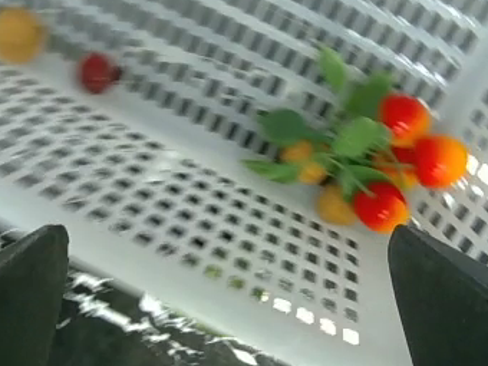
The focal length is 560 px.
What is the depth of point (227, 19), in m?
0.29
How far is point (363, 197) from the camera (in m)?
0.27
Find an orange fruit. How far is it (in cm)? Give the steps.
Position in the image: (16, 33)
Edges: (8, 62), (20, 7)
Apparent size = √((20 − 8)² + (62 − 7)²) = 56 px
Real size ≈ 2.8 cm
Depth = focal length × real size / apparent size = 560 × 2.8 / 56 = 28.0 cm
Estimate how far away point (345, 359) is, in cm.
21.9
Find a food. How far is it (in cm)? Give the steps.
Position in the image: (379, 205)
Edges: (362, 220), (401, 194)
Apparent size = √((401 − 362)² + (220 − 194)²) = 47 px
Real size ≈ 2.2 cm
Depth = focal length × real size / apparent size = 560 × 2.2 / 47 = 26.2 cm
